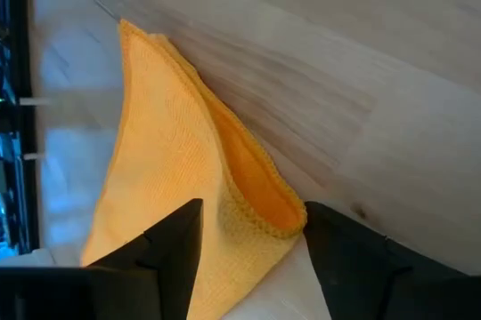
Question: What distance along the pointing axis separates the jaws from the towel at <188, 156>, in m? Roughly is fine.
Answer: 0.05

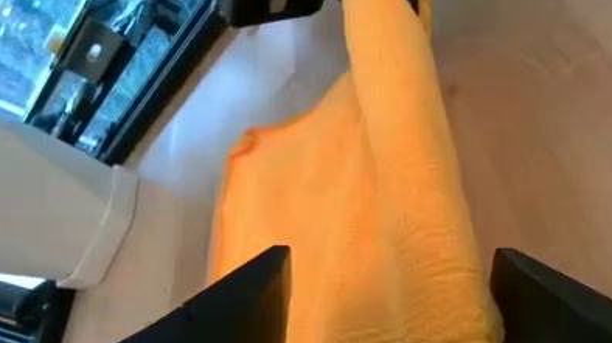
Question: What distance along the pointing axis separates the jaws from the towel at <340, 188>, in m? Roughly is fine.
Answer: 0.10

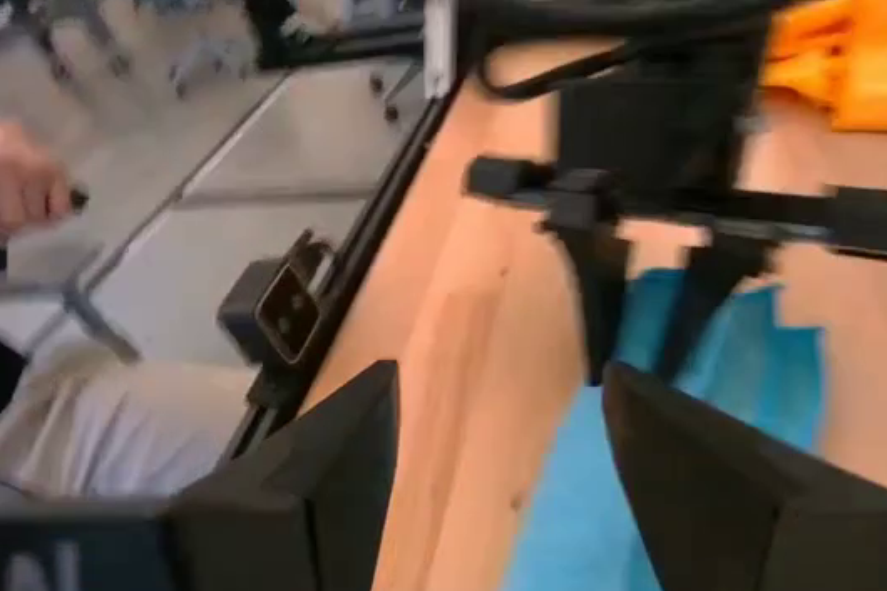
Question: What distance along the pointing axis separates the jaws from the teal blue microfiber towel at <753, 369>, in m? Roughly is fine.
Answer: 0.12

